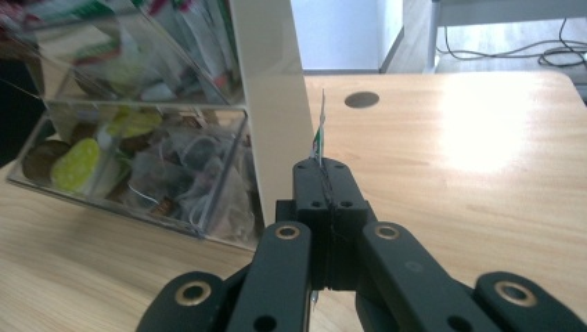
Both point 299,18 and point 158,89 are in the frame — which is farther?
point 299,18

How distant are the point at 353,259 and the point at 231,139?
15.4 centimetres

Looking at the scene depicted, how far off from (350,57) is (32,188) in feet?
5.93

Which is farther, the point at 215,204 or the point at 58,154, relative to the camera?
the point at 58,154

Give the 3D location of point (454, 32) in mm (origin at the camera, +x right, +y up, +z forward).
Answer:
(1195, 984, 2206)

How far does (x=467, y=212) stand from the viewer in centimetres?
25.8

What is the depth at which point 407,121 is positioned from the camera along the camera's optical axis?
0.38m

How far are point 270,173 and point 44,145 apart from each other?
255mm

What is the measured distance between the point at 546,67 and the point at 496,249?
1943 mm

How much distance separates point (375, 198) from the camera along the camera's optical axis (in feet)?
0.95

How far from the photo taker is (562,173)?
0.881 feet

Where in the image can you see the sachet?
[319,130]

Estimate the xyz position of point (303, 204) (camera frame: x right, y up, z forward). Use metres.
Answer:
(0.003, -0.011, 0.083)

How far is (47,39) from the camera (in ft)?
0.63

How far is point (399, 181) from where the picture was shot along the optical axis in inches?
11.87

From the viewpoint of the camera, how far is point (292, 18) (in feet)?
0.81

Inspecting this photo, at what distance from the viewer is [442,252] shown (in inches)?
9.25

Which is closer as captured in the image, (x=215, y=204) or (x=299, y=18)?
(x=215, y=204)
